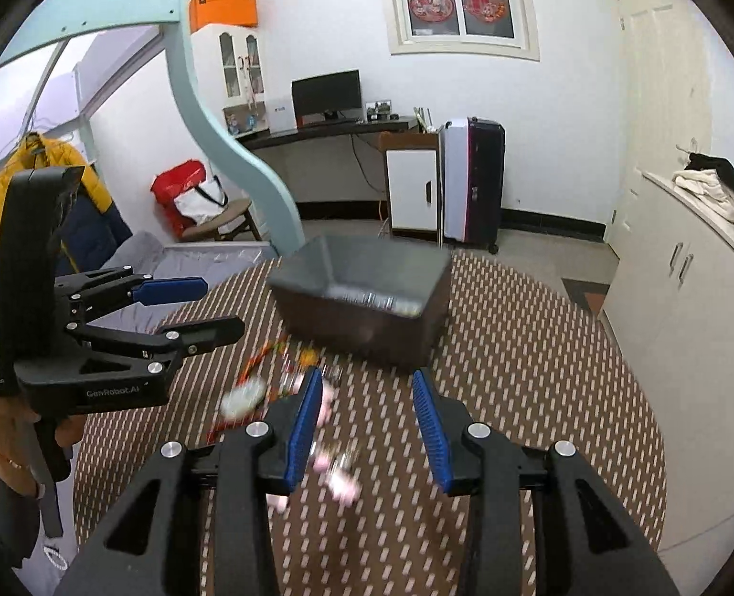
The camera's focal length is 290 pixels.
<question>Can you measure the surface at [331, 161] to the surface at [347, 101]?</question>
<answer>about 0.53 m</answer>
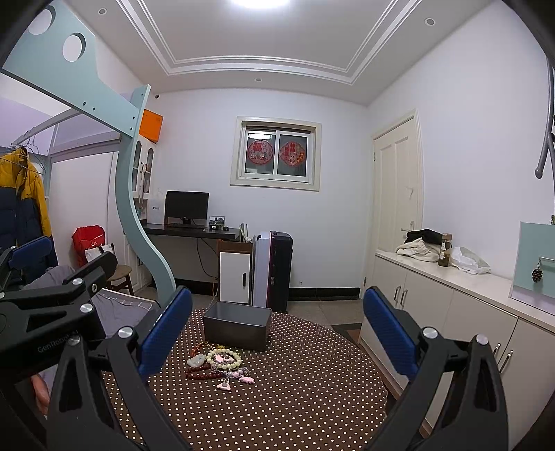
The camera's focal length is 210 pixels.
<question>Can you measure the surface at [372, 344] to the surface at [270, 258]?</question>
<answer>about 1.12 m</answer>
